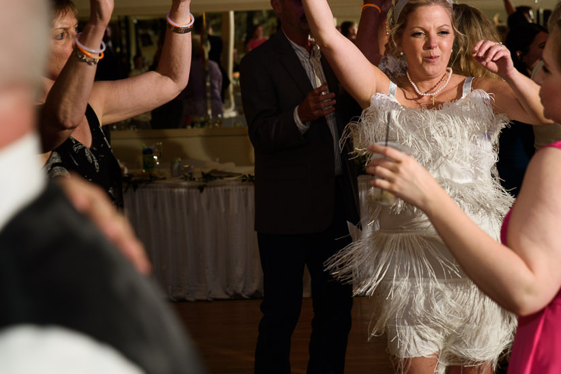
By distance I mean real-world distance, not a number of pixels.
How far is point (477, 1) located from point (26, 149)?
22.3 feet

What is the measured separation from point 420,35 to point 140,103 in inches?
38.0

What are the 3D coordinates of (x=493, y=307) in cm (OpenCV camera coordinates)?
(68, 39, 225)

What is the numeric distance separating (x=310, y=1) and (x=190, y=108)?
4994 millimetres

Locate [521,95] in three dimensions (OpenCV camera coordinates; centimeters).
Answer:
(76, -29, 222)

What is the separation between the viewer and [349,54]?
86.7 inches

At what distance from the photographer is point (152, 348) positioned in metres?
0.48

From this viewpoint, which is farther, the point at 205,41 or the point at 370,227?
the point at 205,41

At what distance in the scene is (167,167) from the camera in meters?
6.57

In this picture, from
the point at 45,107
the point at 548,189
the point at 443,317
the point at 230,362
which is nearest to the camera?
the point at 548,189

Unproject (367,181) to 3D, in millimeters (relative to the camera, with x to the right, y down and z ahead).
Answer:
(617, -39, 5017)

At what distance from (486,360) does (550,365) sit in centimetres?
82

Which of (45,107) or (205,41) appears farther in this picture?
(205,41)

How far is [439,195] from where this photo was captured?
54.3 inches

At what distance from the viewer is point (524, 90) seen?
2200 mm

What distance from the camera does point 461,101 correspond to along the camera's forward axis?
2.34 m

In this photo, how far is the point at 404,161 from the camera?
140 centimetres

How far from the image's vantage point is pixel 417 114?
229 cm

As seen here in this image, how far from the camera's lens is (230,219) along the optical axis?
5250 millimetres

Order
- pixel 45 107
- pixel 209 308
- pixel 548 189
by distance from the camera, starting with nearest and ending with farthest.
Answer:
1. pixel 548 189
2. pixel 45 107
3. pixel 209 308

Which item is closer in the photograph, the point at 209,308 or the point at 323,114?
the point at 323,114

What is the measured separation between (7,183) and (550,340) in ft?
4.17

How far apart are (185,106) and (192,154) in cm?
48
